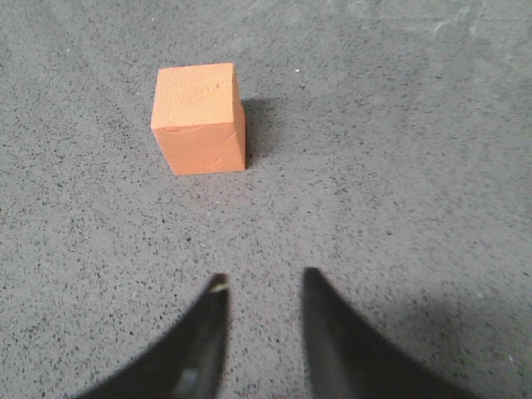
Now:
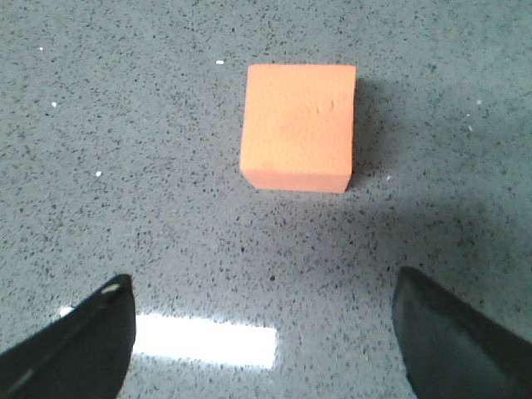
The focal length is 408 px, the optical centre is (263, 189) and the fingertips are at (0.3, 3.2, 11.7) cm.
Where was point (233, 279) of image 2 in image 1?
[154, 245]
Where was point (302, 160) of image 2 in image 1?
[197, 117]
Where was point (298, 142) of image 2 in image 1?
[194, 107]
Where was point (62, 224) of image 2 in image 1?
[5, 222]
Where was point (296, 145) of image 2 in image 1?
[192, 109]
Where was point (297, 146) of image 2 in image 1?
[193, 110]
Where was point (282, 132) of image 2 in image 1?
[182, 103]
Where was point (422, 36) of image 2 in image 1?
[293, 71]
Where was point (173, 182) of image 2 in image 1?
[105, 179]
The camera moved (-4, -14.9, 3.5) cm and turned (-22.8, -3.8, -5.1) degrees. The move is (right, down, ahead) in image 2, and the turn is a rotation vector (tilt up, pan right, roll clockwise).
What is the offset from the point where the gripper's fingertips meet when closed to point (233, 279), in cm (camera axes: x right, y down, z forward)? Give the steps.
Match in image 1: (154, 245)
Lens distortion: small
Without the rotation = (154, 245) rotated by (22.8, 3.8, 5.1) degrees = (183, 71)
Disparity in y = 71 - 279 = -208 px
Pixels from centre = 71 - 189 = -118 px
Depth = (focal length · move down - pixels from centre · move ahead) / disparity = (408 · (-14.9) - (-118) · 3.5) / (-208) = (-6079.2 - (-413)) / (-208) = -5666.2 / (-208) = 27.2 cm
Right of the camera = (x - centre x) · depth / focal length = (233 - 263) · 27.2 / 408 = -2.0 cm
Down from the camera = (y - centre y) · depth / focal length = (279 - 189) · 27.2 / 408 = 6.0 cm
Offset = (right, down, depth) - fingertips = (-2.0, 6.0, 27.2) - (0.3, 3.2, 11.7) = (-2.3, 2.8, 15.5) cm
Between the fingers? no
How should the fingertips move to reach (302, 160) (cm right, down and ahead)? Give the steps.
Match in image 1: (197, 117)
Lens distortion: small
Without the rotation = (197, 117) rotated by (22.8, 3.8, 5.1) degrees = (232, -78)
Disparity in y = -78 - 160 = -238 px
Pixels from centre = -78 - 189 = -267 px
Depth = (focal length · move down - pixels from centre · move ahead) / disparity = (408 · (-14.9) - (-267) · 3.5) / (-238) = (-6079.2 - (-934.5)) / (-238) = -5144.7 / (-238) = 21.6 cm
Right of the camera = (x - centre x) · depth / focal length = (302 - 263) · 21.6 / 408 = 2.1 cm
Down from the camera = (y - centre y) · depth / focal length = (160 - 189) · 21.6 / 408 = -1.5 cm
Offset = (right, down, depth) - fingertips = (2.1, -1.5, 21.6) - (0.3, 3.2, 11.7) = (1.8, -4.7, 9.9) cm
Between the fingers? no
